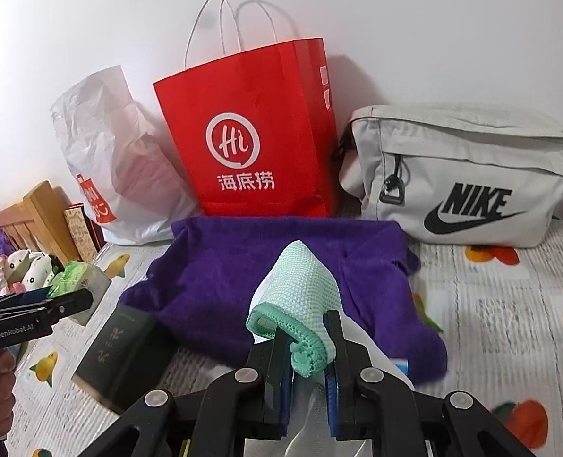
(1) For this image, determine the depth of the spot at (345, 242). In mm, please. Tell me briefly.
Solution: In camera coordinates, the spot at (345, 242) has a depth of 388 millimetres.
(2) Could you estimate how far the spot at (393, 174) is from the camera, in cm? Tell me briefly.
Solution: Seen from the camera, the spot at (393, 174) lies at a depth of 35 centimetres.
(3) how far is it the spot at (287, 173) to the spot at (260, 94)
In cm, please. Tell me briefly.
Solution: The 3D distance between the spot at (287, 173) and the spot at (260, 94) comes to 11 centimetres.
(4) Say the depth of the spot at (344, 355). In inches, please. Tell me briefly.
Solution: In camera coordinates, the spot at (344, 355) has a depth of 3 inches.
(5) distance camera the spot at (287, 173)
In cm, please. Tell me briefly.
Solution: The camera is separated from the spot at (287, 173) by 39 centimetres.
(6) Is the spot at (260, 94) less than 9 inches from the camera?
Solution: No.
